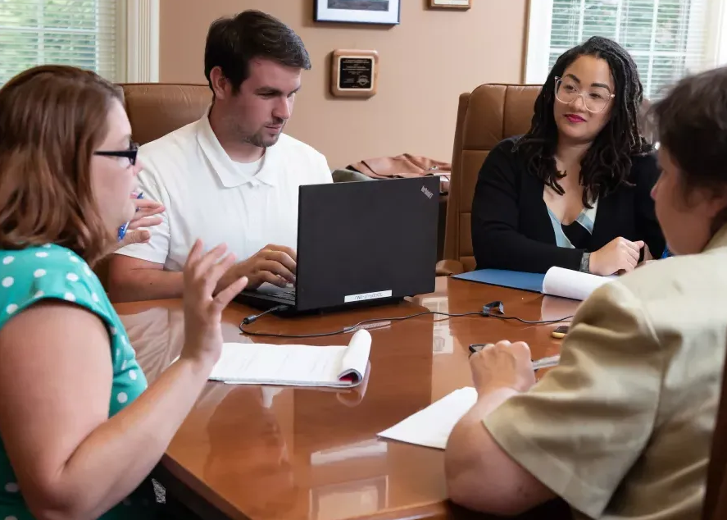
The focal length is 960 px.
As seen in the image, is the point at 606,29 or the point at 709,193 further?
the point at 606,29

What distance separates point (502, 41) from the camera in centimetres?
436

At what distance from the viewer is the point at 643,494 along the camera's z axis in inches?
40.1

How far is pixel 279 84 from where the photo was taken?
7.71 ft

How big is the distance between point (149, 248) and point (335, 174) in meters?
1.62

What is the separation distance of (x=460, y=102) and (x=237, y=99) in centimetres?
98

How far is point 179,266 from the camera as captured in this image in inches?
91.4

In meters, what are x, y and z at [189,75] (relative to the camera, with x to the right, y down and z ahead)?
(-0.67, -0.72, 3.72)

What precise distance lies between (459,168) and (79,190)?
2.00 metres

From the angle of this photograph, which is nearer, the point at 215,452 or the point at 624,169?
the point at 215,452

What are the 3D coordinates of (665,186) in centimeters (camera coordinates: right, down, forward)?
(34, -8, 110)

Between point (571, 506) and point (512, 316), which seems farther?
point (512, 316)

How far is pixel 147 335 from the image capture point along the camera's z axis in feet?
5.52

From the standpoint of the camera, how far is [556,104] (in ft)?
8.18

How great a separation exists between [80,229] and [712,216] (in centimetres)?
73

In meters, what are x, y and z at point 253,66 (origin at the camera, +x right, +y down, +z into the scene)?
(-0.27, -0.47, 2.32)

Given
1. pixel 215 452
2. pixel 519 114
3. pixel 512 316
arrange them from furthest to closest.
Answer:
pixel 519 114, pixel 512 316, pixel 215 452

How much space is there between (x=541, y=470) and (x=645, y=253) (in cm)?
154

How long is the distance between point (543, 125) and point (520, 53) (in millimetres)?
1967

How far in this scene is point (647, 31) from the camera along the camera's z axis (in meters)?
4.75

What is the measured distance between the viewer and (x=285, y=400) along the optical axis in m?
1.35

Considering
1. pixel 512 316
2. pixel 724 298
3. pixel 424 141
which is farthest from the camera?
pixel 424 141

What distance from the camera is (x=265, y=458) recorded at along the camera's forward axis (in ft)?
3.74
